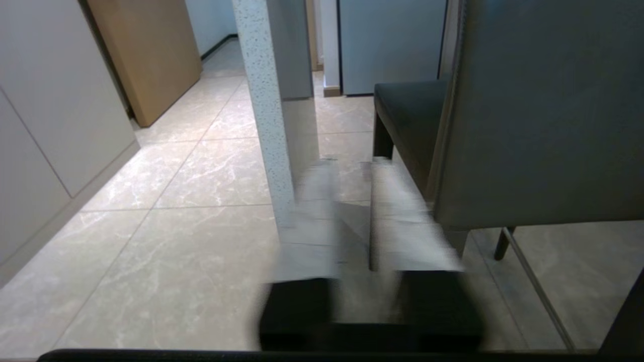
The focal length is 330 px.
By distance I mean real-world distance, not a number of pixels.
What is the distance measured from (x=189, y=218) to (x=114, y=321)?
0.447 m

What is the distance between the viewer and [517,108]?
0.285 metres

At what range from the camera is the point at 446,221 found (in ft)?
1.201

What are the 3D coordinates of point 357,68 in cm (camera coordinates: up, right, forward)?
(75.8, 22.9, 210.1)

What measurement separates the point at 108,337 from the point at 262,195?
698 mm

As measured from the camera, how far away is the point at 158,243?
45.59 inches

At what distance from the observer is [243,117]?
205.0 cm

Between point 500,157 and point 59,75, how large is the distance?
161.9 cm

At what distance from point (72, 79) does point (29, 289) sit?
0.851m

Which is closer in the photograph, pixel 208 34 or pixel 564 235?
pixel 564 235

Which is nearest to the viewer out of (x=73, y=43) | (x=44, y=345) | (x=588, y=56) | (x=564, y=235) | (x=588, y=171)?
(x=588, y=56)

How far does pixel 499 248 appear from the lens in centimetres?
98.5

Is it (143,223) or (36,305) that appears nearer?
(36,305)

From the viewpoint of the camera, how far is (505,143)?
0.305 meters

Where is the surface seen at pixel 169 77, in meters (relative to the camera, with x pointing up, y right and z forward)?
(0.772, -1.092, 2.310)

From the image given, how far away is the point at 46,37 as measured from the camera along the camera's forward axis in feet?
4.065

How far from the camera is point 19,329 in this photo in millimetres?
913
